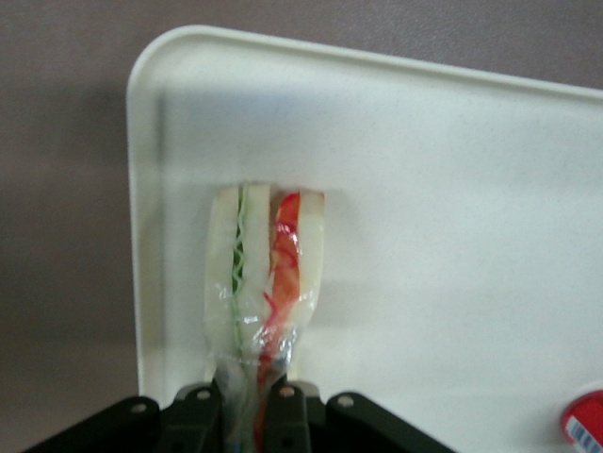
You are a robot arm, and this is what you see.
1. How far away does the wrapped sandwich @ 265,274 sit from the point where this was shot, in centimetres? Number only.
13.9
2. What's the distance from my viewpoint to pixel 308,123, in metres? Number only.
0.175
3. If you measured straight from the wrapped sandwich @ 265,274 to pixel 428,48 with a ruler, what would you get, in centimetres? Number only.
12.3
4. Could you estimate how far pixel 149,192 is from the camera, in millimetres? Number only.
188
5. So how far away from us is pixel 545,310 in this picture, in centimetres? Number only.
21.3
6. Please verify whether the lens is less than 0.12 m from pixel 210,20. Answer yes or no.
no
